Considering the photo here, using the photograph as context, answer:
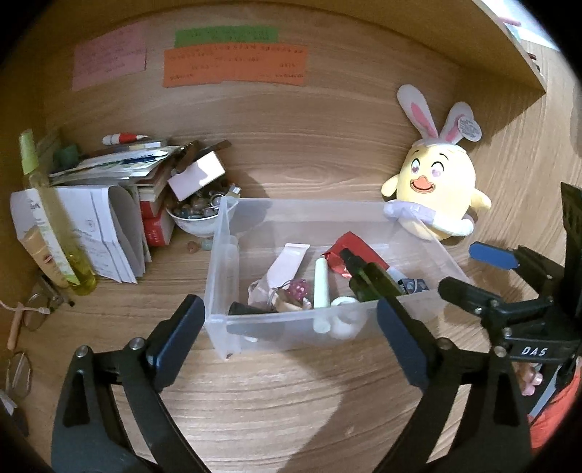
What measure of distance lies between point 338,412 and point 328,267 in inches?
7.06

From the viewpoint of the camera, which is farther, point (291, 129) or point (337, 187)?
point (337, 187)

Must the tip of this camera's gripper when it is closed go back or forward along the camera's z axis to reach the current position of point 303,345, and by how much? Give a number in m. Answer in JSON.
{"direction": "forward", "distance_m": 0.065}

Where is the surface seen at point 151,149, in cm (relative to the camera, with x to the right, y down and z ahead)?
(-15.8, -9.7, 20.4)

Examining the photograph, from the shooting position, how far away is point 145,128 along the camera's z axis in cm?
25.8

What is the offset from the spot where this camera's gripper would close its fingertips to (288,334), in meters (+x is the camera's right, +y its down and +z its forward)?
(-0.001, 0.045, 0.038)

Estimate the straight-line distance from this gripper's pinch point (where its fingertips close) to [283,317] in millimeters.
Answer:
26

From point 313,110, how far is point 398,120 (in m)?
0.167

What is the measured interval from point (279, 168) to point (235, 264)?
0.586ft

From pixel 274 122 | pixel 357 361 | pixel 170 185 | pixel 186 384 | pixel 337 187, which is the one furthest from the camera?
pixel 337 187

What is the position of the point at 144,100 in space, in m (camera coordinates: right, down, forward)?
(-0.215, -0.198, 0.231)

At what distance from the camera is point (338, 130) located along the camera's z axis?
0.337m

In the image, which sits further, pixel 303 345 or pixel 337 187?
pixel 337 187

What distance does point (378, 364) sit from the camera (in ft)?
0.611

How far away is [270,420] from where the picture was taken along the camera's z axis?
0.139m

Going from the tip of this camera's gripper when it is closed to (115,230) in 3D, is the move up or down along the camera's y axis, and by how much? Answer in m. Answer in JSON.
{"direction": "up", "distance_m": 0.040}

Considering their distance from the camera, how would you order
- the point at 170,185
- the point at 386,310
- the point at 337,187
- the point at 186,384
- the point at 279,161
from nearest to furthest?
the point at 386,310, the point at 186,384, the point at 170,185, the point at 279,161, the point at 337,187

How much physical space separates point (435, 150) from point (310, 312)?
0.324 metres

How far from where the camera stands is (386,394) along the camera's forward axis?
15.9 centimetres

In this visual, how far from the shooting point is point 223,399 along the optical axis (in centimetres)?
14.9

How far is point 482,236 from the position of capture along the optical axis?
0.998 feet

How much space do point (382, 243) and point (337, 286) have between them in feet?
0.421

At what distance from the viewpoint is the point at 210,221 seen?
0.879 ft

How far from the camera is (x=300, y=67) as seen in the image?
26.0 cm

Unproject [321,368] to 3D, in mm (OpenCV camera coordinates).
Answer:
(28, 125, 184)

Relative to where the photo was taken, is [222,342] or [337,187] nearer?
[222,342]

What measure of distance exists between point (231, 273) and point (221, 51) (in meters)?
0.301
